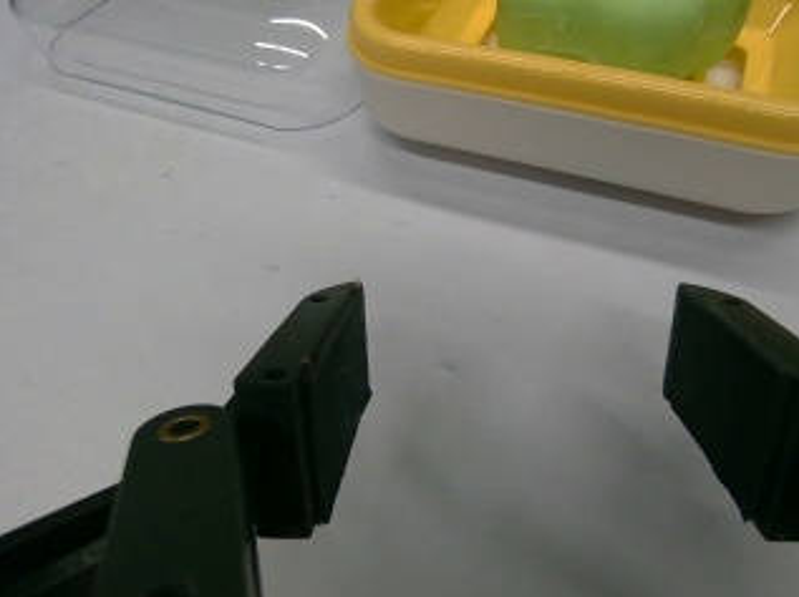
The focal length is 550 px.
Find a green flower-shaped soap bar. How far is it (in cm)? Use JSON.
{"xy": [659, 36], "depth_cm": 12.4}
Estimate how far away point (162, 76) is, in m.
0.189
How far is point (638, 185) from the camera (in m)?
0.137
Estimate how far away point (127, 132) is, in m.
0.175
